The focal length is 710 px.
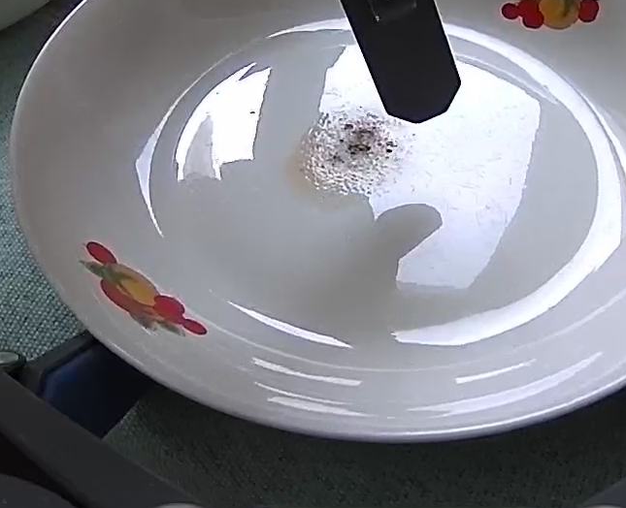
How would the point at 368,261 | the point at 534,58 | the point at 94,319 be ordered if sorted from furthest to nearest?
the point at 534,58 > the point at 368,261 > the point at 94,319

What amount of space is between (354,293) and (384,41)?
5.2 centimetres

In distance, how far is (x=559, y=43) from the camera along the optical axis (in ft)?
0.60

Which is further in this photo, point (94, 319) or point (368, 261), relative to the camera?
point (368, 261)

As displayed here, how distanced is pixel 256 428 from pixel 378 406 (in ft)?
0.10

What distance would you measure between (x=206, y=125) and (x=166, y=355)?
0.259ft

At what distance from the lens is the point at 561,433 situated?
137 mm

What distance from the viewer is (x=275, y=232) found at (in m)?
0.16

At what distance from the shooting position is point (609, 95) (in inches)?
6.81

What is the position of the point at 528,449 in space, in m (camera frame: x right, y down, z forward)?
(0.042, 0.040, 0.137)

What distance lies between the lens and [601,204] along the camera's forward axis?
6.17 inches

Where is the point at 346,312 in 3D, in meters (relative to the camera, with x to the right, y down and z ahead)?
(0.007, 0.012, 0.147)

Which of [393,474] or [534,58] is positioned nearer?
[393,474]

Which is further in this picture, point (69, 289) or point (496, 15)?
point (496, 15)

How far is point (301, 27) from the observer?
198 mm

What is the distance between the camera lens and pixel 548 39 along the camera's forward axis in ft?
0.61

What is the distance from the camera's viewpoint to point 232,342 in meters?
0.14

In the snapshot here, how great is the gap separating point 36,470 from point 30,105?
0.10 meters

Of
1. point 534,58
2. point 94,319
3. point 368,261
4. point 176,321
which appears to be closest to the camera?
point 94,319

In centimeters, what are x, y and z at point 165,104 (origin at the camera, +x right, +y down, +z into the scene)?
(-3.8, -3.8, 18.1)

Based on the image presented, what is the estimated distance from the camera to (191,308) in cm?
14.3

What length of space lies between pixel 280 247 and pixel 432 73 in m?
0.05
